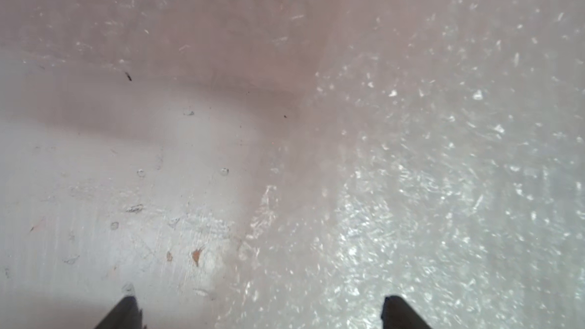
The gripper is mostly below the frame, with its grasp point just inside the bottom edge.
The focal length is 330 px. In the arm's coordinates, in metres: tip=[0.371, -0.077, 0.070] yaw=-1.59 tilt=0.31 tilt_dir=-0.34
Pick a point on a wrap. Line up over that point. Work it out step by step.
Wrap: pixel (476, 197)
Spot straight below the gripper: (245, 227)
Error right in the picture ≈ 0.108 m
Error up in the picture ≈ 0.010 m
Picture right, in the arm's axes = (cos(yaw), sin(yaw)) = (cos(-1.59), sin(-1.59)) = (-0.019, -1.000)
Picture up, in the arm's axes = (-sin(yaw), cos(yaw)) = (1.000, -0.019)
Move = error right × picture right + error up × picture up = 0.108 × (-0.019, -1.000) + 0.010 × (1.000, -0.019) = (0.008, -0.108) m
Target = tip + move = (0.371, -0.077) + (0.008, -0.108) = (0.379, -0.185) m
Length of the move = √(0.008² + (-0.108)²) = 0.108 m
Already lined up (within 0.02 m)? 0.108 ≥ 0.02, so no
